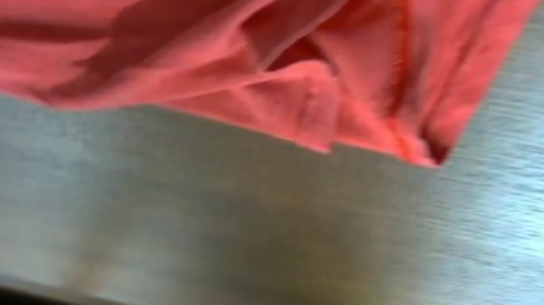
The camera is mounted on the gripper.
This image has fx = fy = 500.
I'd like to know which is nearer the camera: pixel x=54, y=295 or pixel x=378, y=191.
pixel x=378, y=191

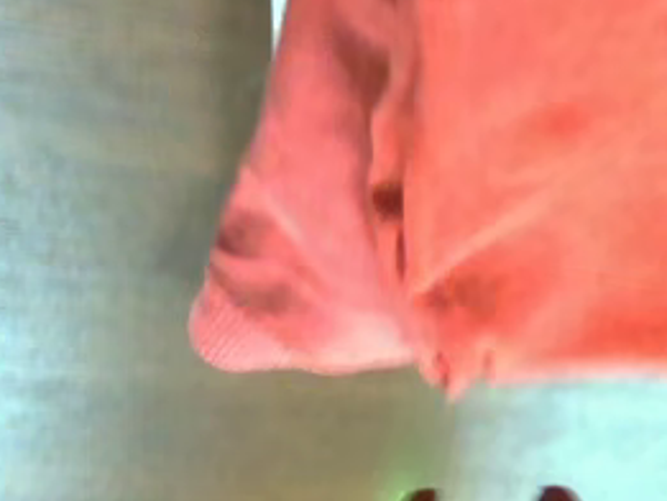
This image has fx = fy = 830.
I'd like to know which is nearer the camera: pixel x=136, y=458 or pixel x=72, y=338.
pixel x=72, y=338

